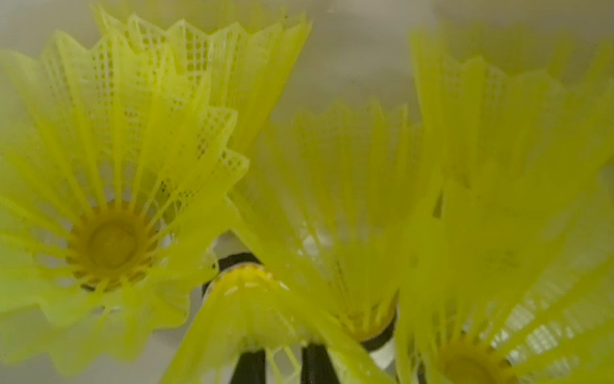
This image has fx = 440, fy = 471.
Comparing point <8, 116> with point <227, 359>, the object at greater depth is point <227, 359>.
Point <100, 25> lies at roughly 0.104 m from the camera.
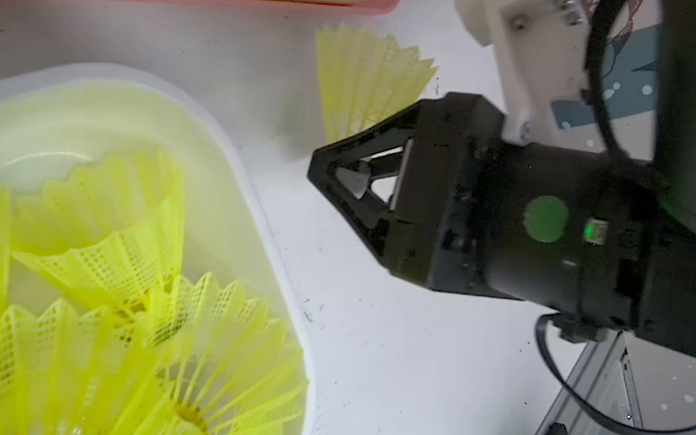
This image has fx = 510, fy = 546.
Comparing point <494, 215> with point <416, 417>, the object at greater depth is point <416, 417>.
Point <179, 98> lies at roughly 0.179 m from the camera.
